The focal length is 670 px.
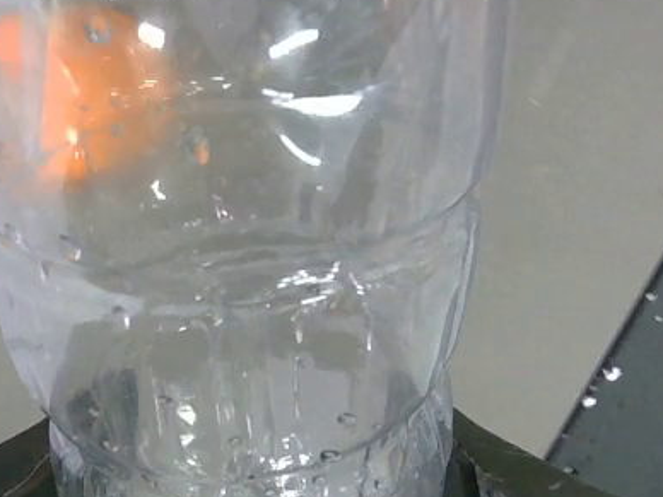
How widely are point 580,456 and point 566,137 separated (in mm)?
152

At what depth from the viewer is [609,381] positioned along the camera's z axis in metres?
0.308

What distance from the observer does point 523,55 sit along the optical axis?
26.8 cm

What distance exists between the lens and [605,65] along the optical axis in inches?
10.46

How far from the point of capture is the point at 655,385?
0.998ft

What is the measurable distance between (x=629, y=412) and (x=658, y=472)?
0.114 feet

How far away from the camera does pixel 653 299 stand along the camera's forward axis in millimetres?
293

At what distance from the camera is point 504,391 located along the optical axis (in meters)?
0.318

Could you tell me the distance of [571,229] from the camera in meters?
0.288

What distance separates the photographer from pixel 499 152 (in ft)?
0.922

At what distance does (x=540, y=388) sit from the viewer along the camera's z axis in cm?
31.5

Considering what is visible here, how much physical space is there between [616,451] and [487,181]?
0.470 ft

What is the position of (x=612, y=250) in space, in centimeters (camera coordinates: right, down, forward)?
(11.5, 0.1, 28.9)

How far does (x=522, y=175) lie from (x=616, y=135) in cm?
3.6

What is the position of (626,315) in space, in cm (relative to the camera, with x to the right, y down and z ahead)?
(12.5, 2.9, 29.7)

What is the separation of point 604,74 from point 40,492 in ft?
0.823

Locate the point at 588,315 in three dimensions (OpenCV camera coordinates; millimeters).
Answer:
(110, 29, 299)
